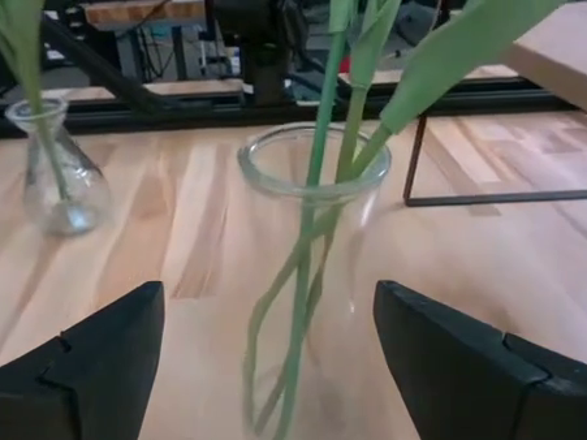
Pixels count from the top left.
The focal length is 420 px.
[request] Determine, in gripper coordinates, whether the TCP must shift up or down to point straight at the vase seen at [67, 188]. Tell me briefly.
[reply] Shift down.
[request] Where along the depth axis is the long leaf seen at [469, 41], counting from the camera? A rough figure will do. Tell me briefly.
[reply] The long leaf seen at [469, 41] sits about 12cm away.
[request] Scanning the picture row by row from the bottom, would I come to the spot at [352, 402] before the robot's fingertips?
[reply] Yes.
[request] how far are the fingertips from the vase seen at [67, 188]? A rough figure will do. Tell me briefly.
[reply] Estimated at 27cm.
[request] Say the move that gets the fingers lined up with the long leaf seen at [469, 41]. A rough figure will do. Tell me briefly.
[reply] Adjust 5cm to the right and 6cm up.
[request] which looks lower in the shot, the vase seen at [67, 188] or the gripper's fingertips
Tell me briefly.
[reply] In the shot, the gripper's fingertips appear lower than the vase seen at [67, 188].
